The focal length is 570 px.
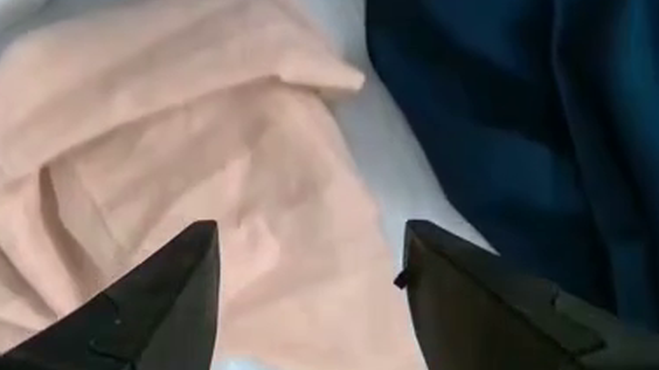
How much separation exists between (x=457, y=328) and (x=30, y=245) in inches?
7.29

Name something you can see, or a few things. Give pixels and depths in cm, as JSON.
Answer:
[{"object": "pink cloth", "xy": [131, 163], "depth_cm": 21.2}]

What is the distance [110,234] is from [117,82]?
6.2cm

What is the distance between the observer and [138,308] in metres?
0.07

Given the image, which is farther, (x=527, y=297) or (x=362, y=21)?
(x=362, y=21)

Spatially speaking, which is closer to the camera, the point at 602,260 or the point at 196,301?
the point at 196,301

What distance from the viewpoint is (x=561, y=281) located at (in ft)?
0.85

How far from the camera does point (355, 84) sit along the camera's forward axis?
230mm

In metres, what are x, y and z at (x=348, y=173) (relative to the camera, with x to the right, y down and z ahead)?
(0.007, -0.005, 0.222)

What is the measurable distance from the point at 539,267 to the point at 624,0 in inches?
4.51

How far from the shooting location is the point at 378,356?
232 millimetres

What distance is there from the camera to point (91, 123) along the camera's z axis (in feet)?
0.62

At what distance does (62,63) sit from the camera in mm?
189

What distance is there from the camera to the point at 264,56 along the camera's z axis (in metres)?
0.19

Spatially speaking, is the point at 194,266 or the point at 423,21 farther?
the point at 423,21

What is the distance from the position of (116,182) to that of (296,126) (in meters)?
0.07

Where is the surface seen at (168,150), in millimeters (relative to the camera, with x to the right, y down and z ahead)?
(-62, -13, 215)

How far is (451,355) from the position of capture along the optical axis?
89 mm
